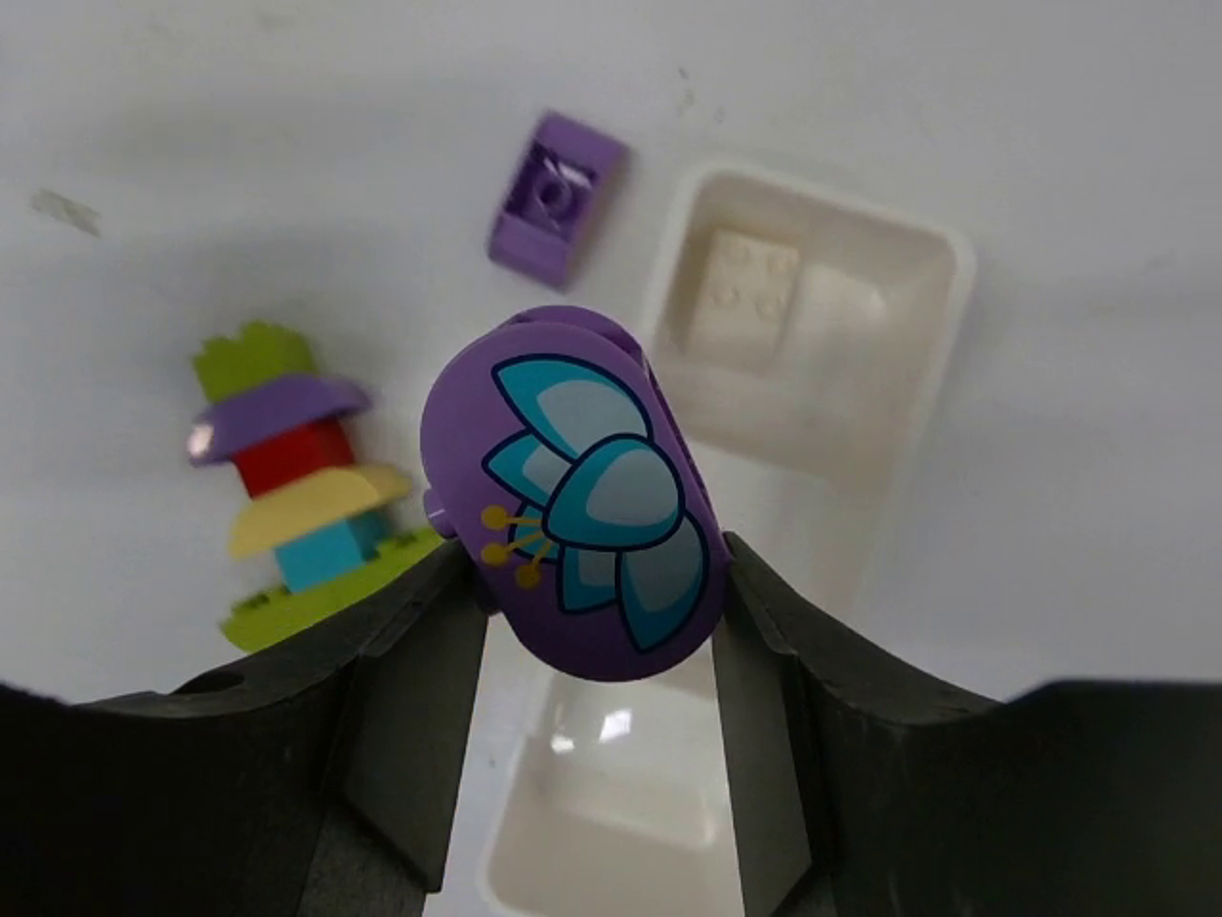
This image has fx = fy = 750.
the lime green brick @ column 231, row 363 width, estimated: 0.9 in
real length of the lime green brick @ column 231, row 363: 1.6 in
distance camera to the purple brick @ column 569, row 161: 10.9 in
physical length of the purple brick @ column 569, row 161: 2.3 in
the purple brick @ column 569, row 161 span across: 1.3 in
